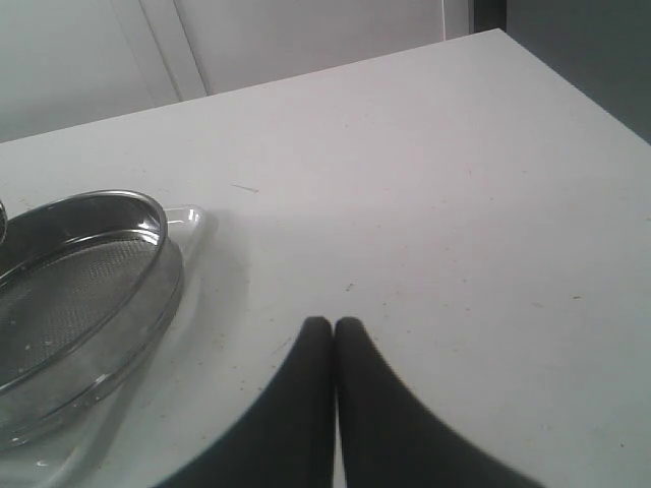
Operator: Measure the surface at (418, 16) to the surface at (21, 116), straight line. [centimeters] Return JSON.
Robot: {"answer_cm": 81.6}
Operator: Where along the depth axis is the surface at (21, 116), counting from the camera in centimeters? Return JSON.
Robot: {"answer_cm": 102.0}
Operator: Estimate depth: the surface at (153, 228). [centimeters] Return JSON.
Robot: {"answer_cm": 40.9}
Operator: What's the depth to the surface at (273, 423) in centimeters? Return JSON.
Robot: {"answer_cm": 7.4}
